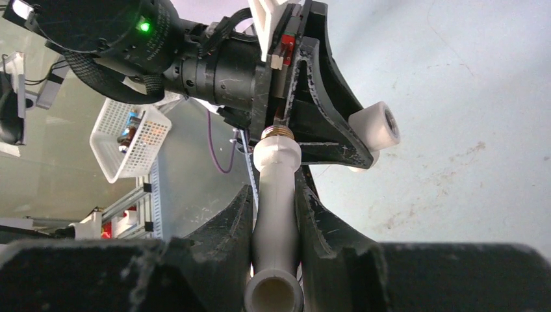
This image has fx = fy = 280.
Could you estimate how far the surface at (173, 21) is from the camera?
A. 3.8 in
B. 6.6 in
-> B
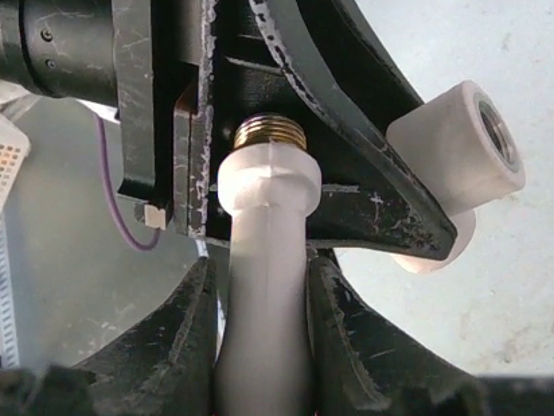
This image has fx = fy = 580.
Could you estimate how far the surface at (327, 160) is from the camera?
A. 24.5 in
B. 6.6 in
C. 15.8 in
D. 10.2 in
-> B
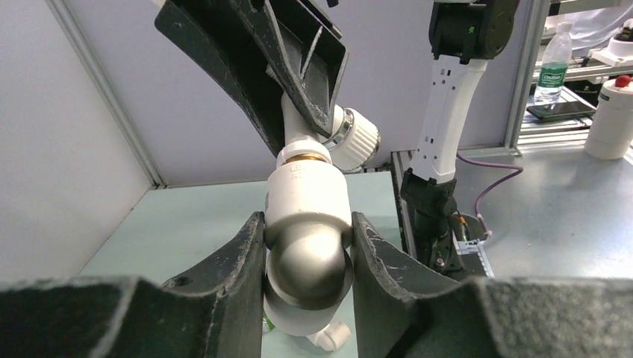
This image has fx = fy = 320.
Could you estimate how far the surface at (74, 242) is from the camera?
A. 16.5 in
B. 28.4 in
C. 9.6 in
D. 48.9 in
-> B
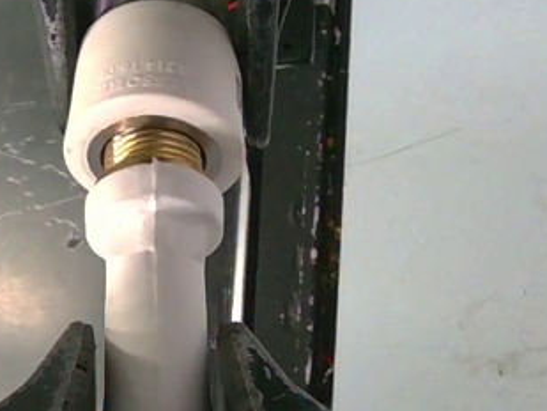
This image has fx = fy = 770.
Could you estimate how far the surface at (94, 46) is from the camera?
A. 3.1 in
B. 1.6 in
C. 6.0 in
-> C
